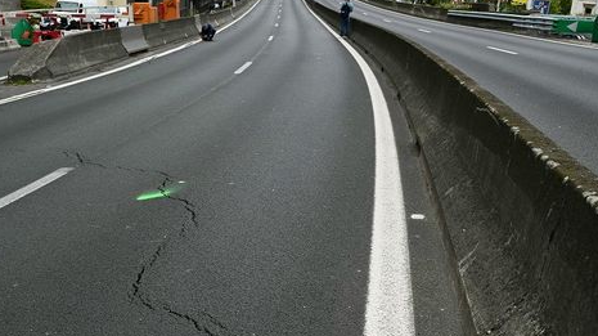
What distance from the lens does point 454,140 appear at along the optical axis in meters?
6.17

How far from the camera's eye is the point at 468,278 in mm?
3944

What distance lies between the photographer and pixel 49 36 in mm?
24087

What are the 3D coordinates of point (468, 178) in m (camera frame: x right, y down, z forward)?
(1.45, 0.09, 5.07)

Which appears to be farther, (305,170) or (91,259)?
(305,170)

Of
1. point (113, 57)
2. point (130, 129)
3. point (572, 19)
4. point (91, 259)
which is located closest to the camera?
point (91, 259)

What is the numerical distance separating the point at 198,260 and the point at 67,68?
12273mm

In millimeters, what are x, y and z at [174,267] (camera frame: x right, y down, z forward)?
(-971, 771, 4325)

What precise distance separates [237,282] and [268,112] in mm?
6433

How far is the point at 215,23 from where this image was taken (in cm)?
4056

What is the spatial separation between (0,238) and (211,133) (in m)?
4.33

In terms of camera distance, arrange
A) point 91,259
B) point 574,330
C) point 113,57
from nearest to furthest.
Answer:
1. point 574,330
2. point 91,259
3. point 113,57

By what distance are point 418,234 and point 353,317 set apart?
5.24 feet

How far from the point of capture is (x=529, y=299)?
3.08 m

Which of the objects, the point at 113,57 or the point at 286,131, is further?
the point at 113,57

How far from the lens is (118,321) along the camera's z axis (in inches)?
140

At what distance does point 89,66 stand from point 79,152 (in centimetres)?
980

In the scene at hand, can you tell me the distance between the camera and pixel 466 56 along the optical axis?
789 inches

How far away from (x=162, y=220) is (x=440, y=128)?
147 inches

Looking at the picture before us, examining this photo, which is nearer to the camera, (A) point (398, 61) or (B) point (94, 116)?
(B) point (94, 116)

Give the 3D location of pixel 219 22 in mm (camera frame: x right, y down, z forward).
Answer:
(-6077, -10999, 42835)

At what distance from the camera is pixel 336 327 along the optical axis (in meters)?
3.63

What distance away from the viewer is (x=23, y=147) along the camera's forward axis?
7.50 metres
